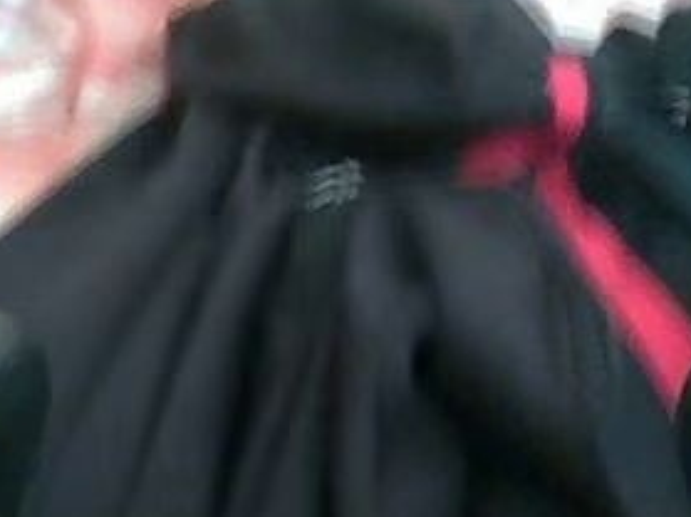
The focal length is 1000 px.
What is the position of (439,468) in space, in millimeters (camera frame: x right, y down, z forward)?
(15, 35, 162)

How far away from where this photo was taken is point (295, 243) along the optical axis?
0.763ft

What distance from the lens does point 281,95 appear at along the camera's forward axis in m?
0.28

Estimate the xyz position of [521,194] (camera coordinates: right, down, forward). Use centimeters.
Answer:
(4.5, -1.6, 26.0)

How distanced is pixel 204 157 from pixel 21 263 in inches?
2.73

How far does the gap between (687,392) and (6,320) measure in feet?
0.21

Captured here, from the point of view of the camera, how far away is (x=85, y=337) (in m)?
0.18

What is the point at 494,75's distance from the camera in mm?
283

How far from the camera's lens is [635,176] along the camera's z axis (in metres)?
0.28

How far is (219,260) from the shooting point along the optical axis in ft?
0.72

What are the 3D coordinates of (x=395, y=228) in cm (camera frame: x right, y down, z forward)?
(1.1, -0.6, 23.4)

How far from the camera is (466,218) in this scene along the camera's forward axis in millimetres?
238

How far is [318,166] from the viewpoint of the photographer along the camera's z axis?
0.27 metres

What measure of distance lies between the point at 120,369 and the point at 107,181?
0.270 ft

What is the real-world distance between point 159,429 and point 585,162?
0.18 metres

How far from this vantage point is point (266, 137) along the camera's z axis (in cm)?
27.8
